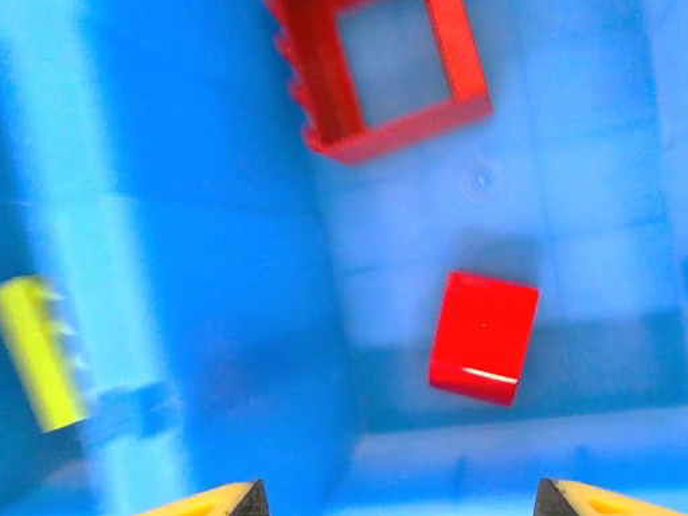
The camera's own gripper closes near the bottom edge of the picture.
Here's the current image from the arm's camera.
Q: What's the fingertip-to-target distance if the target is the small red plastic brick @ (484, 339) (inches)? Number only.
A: 3.9
